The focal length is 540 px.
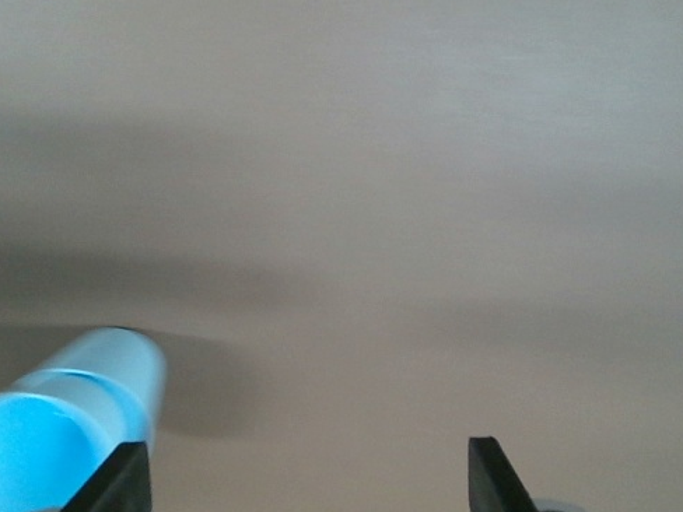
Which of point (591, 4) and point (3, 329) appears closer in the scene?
point (591, 4)

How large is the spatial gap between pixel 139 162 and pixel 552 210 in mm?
280

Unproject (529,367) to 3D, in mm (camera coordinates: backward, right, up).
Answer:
(-409, 143, -84)

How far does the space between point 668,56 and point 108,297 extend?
1.340 ft

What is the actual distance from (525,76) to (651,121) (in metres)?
0.10

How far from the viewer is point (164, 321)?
0.38m

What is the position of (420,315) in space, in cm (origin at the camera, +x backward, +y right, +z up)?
(-39.1, 5.7, -4.3)

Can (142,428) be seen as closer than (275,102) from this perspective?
Yes

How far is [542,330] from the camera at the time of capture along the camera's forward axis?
15.78 inches

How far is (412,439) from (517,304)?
133 mm

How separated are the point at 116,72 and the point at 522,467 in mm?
415

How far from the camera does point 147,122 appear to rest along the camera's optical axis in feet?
1.12

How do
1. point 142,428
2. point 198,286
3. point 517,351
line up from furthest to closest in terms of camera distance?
point 517,351, point 198,286, point 142,428

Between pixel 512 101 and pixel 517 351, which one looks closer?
pixel 512 101

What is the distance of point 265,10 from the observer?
32.6 cm

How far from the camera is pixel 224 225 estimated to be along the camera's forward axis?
1.193 ft

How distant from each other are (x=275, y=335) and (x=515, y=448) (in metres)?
0.21

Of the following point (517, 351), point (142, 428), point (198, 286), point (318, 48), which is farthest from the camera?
point (517, 351)

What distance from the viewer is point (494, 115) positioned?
13.90 inches

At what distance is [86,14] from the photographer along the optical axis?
1.052ft

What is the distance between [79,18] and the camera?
12.65 inches

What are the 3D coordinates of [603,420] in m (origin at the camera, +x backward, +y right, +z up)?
(-0.427, 0.209, -0.131)

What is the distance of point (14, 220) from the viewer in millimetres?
354
